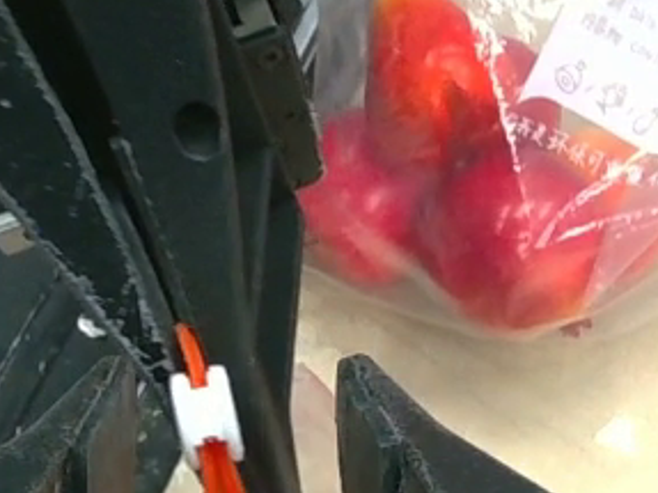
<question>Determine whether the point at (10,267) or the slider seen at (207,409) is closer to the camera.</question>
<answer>slider seen at (207,409)</answer>
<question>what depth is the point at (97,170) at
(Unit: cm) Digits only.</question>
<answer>14.6</answer>
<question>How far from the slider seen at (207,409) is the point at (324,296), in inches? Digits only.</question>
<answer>12.0</answer>
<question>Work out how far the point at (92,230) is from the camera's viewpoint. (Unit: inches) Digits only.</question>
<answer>5.8</answer>
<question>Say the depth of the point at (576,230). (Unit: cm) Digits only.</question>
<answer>33.5</answer>
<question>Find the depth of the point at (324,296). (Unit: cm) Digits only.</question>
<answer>44.8</answer>
